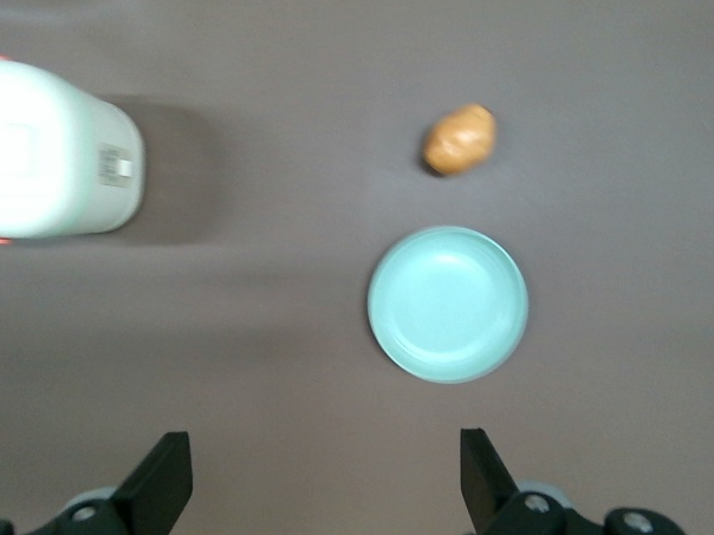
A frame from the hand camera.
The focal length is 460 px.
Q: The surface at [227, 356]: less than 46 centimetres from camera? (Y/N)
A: N
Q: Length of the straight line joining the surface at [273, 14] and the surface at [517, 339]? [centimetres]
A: 51.4 centimetres
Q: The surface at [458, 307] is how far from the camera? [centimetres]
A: 59.3 centimetres
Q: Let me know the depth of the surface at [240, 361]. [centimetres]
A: 60.6 centimetres
